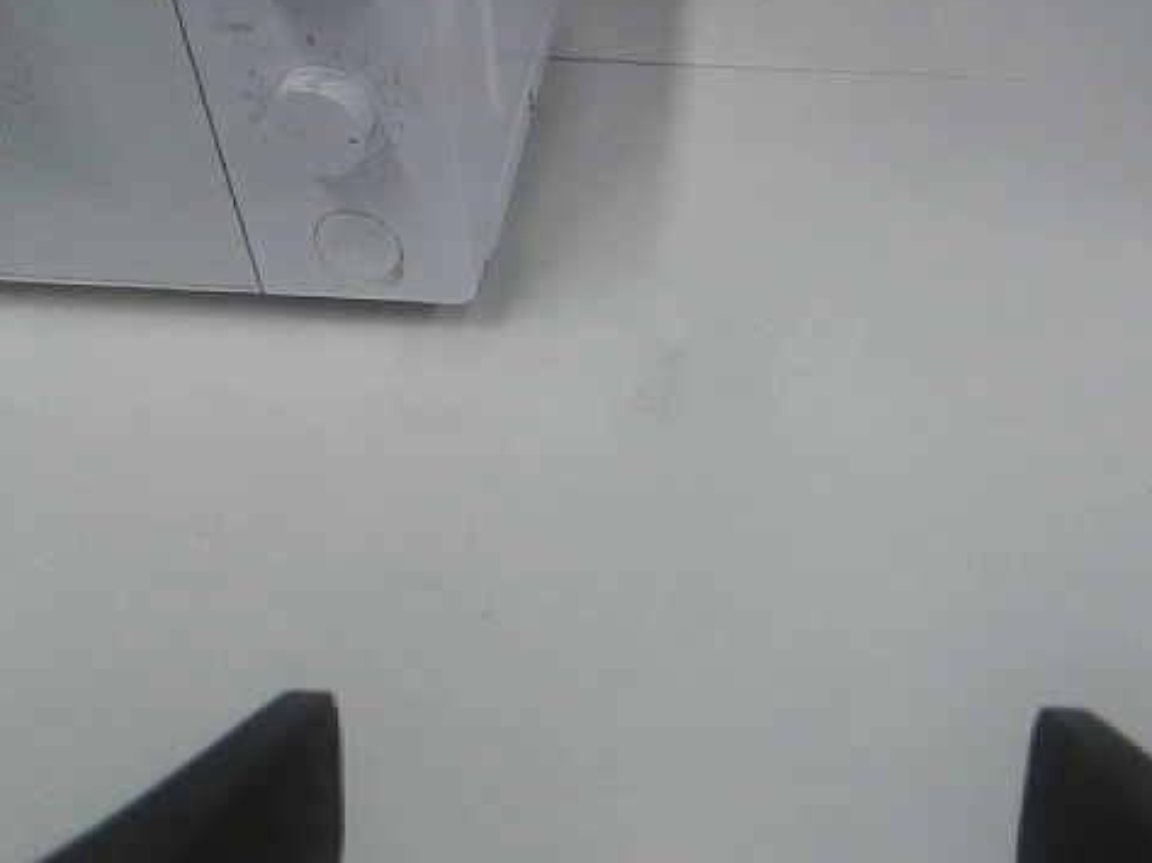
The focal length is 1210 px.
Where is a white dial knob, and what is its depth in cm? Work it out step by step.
Pixel: (324, 110)
Endpoints: (298, 146), (361, 83)
Apparent size = √((361 - 298)² + (146 - 83)²) = 89 px
Real size ≈ 3.4 cm
Depth = focal length · real size / apparent size = 1210 · 3.4 / 89 = 46.2 cm
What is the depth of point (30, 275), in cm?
52.3
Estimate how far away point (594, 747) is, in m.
0.398
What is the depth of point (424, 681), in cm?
41.5
